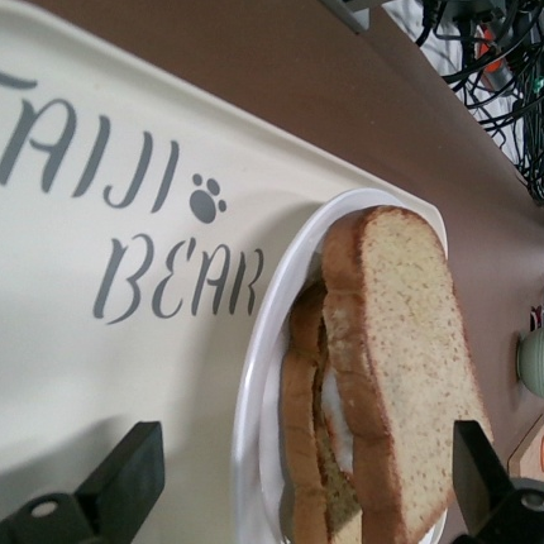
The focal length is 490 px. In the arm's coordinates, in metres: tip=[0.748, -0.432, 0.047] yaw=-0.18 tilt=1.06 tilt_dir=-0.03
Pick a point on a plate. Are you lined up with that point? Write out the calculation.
Plate: pixel (258, 480)
Going straight down, the gripper lands at: (204, 412)
Offset right in the image ≈ 0.000 m
Offset up in the image ≈ -0.020 m
Image right, in the arm's axes = (cos(yaw), sin(yaw)) = (cos(-0.18), sin(-0.18)) = (0.984, -0.179)
Image up, in the arm's axes = (-sin(yaw), cos(yaw)) = (0.179, 0.984)
Move = offset right * image right + offset up * image up = 0.000 * (0.984, -0.179) + (-0.020) * (0.179, 0.984) = (-0.004, -0.020) m
Goal = tip + move = (0.748, -0.432) + (-0.004, -0.020) = (0.744, -0.452) m
Length of the move = sqrt((-0.004)^2 + (-0.020)^2) = 0.02040 m
Lined up (within 0.02 m)? 0.02040 >= 0.02, so no
